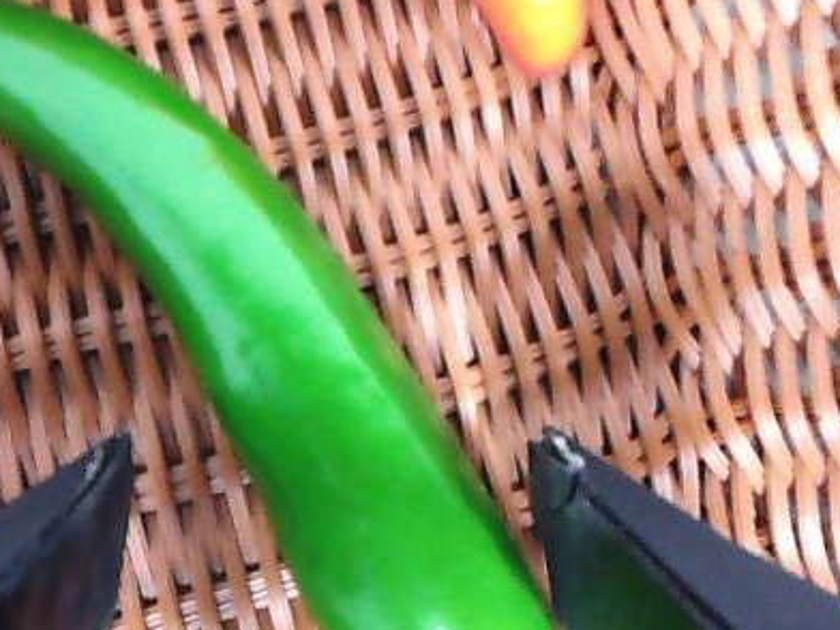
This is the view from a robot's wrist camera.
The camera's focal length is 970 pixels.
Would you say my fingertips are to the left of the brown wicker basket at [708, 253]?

Yes

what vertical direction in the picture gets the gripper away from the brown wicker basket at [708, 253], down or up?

down

